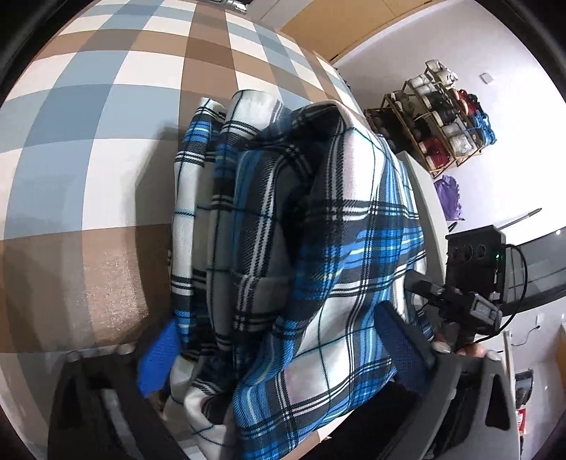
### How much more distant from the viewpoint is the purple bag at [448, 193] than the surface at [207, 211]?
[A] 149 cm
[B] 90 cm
B

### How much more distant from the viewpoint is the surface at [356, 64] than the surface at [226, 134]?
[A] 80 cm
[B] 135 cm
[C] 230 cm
B

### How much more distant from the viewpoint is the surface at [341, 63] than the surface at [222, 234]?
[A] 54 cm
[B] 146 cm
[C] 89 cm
B

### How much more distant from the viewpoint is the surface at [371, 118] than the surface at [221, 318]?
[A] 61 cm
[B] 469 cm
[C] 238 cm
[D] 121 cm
D

